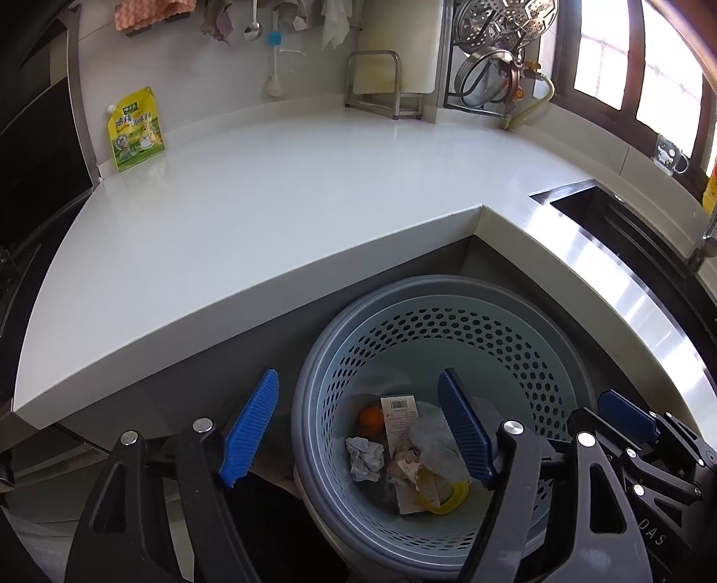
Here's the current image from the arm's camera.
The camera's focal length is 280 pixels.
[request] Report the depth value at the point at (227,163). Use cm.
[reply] 31.2 cm
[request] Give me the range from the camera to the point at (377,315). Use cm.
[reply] 25.4 cm
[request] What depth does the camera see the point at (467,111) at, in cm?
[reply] 47.0 cm
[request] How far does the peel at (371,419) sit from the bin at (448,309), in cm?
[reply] 19.1 cm
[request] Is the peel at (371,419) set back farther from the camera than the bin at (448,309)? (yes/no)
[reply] yes
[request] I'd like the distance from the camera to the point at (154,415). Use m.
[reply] 0.174 m
